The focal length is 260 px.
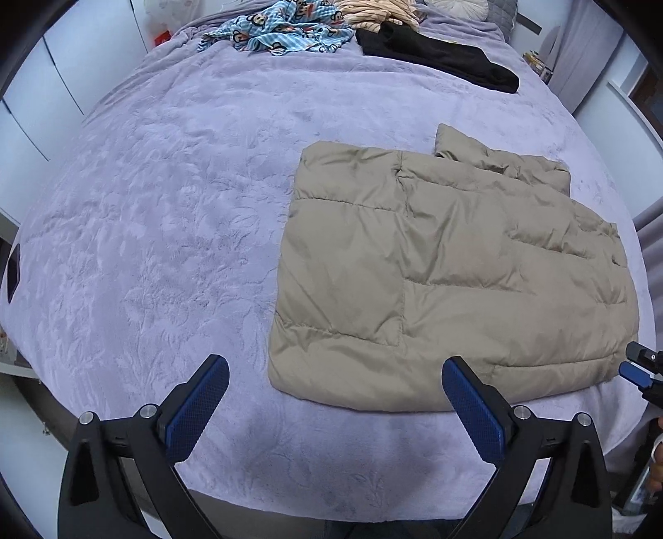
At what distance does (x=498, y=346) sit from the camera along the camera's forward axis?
0.186 m

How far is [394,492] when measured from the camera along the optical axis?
0.164 metres

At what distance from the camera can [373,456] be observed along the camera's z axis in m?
0.182

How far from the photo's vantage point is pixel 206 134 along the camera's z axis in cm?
32.4

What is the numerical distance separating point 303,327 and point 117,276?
0.832 feet

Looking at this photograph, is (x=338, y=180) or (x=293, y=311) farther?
(x=338, y=180)

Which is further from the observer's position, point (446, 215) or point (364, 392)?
point (446, 215)

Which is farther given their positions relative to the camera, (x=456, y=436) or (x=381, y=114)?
(x=381, y=114)

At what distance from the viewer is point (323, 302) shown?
0.205m

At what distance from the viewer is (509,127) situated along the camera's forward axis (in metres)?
0.379

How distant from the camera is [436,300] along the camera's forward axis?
0.202m

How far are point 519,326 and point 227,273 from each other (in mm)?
295

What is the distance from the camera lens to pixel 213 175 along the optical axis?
298mm

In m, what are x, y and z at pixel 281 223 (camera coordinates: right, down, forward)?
(-0.059, -0.069, 0.281)

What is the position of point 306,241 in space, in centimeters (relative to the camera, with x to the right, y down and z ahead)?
(-2.4, -3.7, 21.7)

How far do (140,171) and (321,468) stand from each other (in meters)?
0.470

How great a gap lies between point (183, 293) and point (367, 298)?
19.1cm

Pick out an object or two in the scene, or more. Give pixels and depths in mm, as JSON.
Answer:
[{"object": "folded beige jacket", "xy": [447, 270], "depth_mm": 203}]
